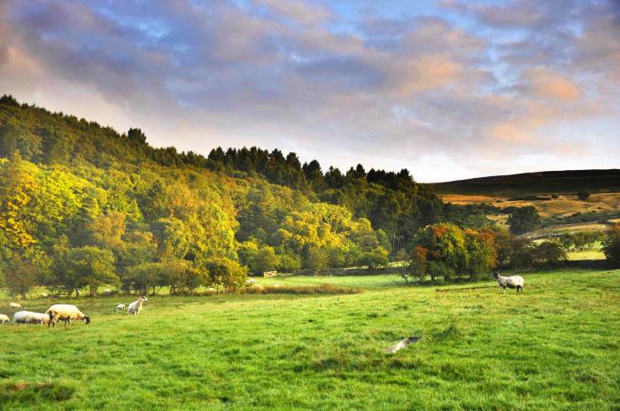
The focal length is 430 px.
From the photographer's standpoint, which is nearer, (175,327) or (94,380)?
(94,380)

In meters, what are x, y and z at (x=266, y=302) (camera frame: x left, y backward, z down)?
(4.06, -40.09, 8.99)

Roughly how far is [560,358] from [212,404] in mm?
10947

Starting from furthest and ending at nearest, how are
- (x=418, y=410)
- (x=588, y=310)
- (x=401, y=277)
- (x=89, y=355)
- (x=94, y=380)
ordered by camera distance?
(x=401, y=277) > (x=588, y=310) > (x=89, y=355) > (x=94, y=380) > (x=418, y=410)

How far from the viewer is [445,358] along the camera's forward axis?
14.4m

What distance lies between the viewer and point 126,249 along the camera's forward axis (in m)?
74.2

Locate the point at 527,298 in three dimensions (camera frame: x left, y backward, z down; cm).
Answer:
(-1401, -2789, 602)

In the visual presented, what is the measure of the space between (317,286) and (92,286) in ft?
93.9

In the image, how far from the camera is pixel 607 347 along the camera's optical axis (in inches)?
591

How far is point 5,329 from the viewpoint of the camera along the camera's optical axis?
981 inches

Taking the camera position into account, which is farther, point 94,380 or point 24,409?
point 94,380

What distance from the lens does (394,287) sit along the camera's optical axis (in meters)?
58.1

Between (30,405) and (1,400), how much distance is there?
3.10ft

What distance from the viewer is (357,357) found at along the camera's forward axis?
1500 centimetres

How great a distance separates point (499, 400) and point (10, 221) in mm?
87362

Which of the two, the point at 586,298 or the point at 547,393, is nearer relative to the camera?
the point at 547,393

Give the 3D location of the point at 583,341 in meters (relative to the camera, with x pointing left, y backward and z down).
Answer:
(-9.94, -15.74, 4.95)

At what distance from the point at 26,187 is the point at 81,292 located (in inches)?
1355

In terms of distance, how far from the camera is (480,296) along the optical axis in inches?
1222

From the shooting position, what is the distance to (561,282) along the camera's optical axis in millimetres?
38062

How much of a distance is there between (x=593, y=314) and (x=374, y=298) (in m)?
17.2

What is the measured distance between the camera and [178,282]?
180 feet

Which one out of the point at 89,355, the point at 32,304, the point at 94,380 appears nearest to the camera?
the point at 94,380
